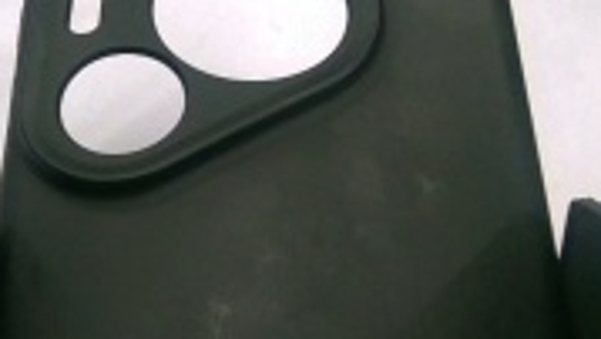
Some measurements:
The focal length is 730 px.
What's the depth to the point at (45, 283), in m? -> ~0.080m
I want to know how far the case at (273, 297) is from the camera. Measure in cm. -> ~8.2cm
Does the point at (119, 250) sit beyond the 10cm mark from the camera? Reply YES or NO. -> NO
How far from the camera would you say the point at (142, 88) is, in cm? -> ~19.3cm
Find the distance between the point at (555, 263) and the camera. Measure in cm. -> ~9.1cm
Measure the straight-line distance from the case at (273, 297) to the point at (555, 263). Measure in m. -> ~0.035m
